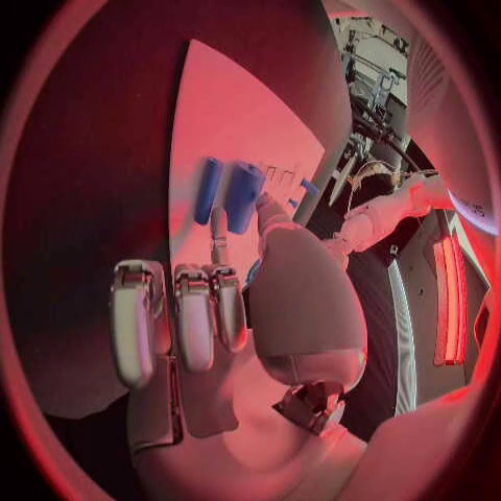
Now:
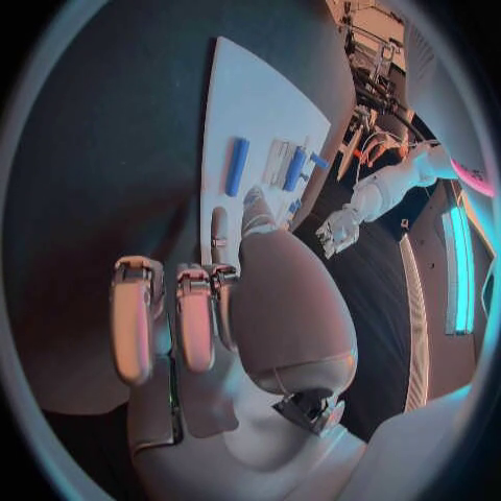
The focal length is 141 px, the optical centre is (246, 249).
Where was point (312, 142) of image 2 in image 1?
[303, 167]
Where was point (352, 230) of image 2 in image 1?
[341, 259]
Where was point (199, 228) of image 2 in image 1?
[166, 255]
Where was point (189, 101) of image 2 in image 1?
[149, 114]
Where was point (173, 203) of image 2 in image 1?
[133, 227]
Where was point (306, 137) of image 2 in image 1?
[296, 161]
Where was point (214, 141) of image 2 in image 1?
[180, 161]
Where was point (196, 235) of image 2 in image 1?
[163, 262]
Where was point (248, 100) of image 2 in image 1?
[225, 115]
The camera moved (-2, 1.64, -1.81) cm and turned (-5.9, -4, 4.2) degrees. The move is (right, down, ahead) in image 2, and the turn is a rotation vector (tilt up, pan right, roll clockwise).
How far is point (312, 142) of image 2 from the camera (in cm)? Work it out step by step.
Same point in image 1: (303, 167)
Lens distortion: too large to triangulate
Depth by eye ~ 26.5 cm
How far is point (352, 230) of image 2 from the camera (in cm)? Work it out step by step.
Same point in image 1: (341, 259)
Lens distortion: too large to triangulate
Depth by eye ~ 38.0 cm
